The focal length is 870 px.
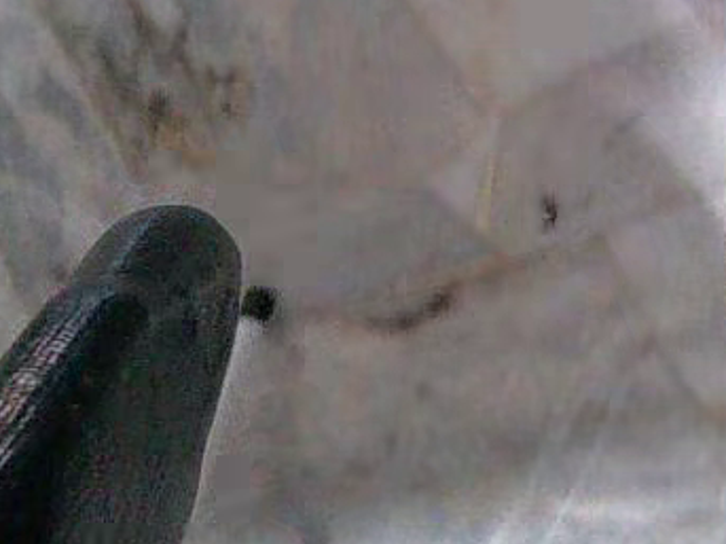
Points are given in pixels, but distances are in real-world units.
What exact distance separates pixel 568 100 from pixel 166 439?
614mm

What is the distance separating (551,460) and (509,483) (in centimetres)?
4.0

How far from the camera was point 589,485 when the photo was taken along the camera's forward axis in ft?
2.180

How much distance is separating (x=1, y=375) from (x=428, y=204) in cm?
64.6

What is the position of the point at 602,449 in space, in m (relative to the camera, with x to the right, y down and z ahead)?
(0.187, 0.139, 0.659)

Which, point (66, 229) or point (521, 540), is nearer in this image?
point (521, 540)

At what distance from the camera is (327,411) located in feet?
2.456

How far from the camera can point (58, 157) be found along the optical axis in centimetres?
86.6

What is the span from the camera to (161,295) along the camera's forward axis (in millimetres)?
81

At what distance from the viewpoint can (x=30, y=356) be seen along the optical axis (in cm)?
6.9

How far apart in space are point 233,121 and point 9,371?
2.398 ft

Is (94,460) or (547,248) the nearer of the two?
(94,460)

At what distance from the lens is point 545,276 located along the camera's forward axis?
26.38 inches

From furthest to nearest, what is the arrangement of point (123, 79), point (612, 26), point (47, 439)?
1. point (123, 79)
2. point (612, 26)
3. point (47, 439)

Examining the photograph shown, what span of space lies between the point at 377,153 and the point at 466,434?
24.5 cm

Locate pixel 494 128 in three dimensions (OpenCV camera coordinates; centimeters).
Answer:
(10.6, -11.5, 67.8)

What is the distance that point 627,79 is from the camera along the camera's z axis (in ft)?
2.077

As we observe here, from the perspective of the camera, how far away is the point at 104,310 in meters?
0.075

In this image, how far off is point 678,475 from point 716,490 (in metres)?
0.029

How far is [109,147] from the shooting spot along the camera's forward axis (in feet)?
2.755

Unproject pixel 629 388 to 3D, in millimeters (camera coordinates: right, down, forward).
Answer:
(206, 91, 649)

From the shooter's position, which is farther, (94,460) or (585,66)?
(585,66)

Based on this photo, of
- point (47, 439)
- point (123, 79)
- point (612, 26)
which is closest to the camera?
point (47, 439)
